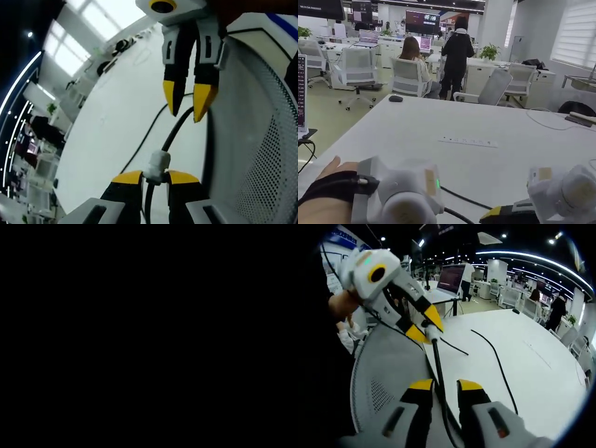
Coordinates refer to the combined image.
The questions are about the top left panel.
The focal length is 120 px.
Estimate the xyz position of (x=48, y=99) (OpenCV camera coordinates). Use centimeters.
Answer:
(-426.0, -53.2, 392.0)

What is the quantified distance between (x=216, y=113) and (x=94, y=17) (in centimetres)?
292.5

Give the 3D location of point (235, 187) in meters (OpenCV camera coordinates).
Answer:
(0.196, 0.173, 0.190)

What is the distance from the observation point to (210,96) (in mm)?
120

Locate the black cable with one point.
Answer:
(178, 124)

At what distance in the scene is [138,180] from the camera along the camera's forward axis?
0.283 feet

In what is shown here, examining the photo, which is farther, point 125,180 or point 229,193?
point 229,193

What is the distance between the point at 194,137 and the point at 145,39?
50.23 inches

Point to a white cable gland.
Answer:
(157,166)

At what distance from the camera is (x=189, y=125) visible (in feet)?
1.195

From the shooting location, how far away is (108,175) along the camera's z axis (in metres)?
0.437

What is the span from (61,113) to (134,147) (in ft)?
10.096

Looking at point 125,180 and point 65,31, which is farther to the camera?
point 65,31

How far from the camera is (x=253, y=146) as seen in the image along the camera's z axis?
0.691 feet

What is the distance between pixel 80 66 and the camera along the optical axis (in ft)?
10.362

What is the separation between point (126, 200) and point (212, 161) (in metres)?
0.275

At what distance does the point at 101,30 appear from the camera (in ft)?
7.139

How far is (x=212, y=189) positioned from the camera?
8.82 inches

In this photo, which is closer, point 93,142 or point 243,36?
point 93,142
